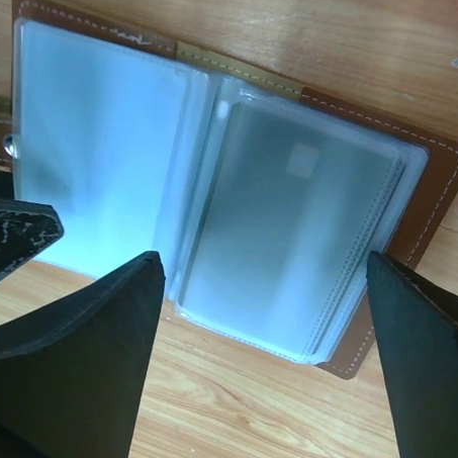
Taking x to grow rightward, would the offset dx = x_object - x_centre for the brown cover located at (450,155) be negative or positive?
positive
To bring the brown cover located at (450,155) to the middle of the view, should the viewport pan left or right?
right
